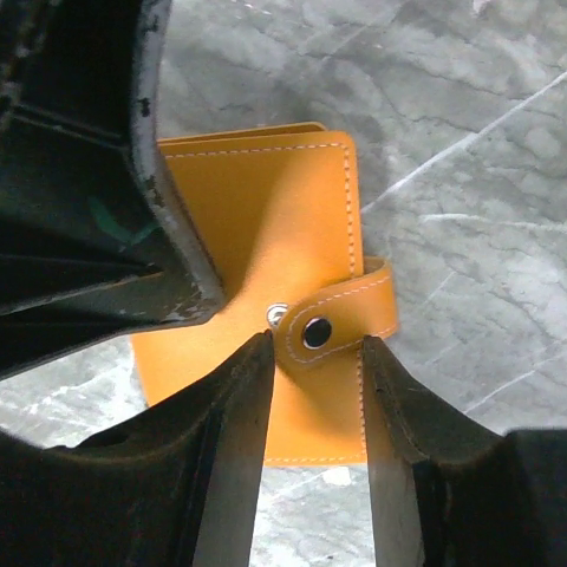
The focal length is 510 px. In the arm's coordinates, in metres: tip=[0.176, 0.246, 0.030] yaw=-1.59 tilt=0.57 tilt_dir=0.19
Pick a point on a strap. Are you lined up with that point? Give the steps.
Strap: at (356, 304)
Spot straight below the gripper: (315, 345)
Error right in the picture ≈ 0.012 m
Error up in the picture ≈ 0.012 m
Picture right, in the arm's axes = (cos(yaw), sin(yaw)) = (cos(-1.59), sin(-1.59)) = (-0.019, -1.000)
Picture up, in the arm's axes = (-sin(yaw), cos(yaw)) = (1.000, -0.019)
Move = error right * picture right + error up * picture up = 0.012 * (-0.019, -1.000) + 0.012 * (1.000, -0.019) = (0.012, -0.012) m
New position = tip + move = (0.176, 0.246) + (0.012, -0.012) = (0.188, 0.234) m
Distance to move = sqrt(0.012^2 + (-0.012)^2) = 0.017 m
Lined up (within 0.02 m)? 0.017 < 0.02, so yes
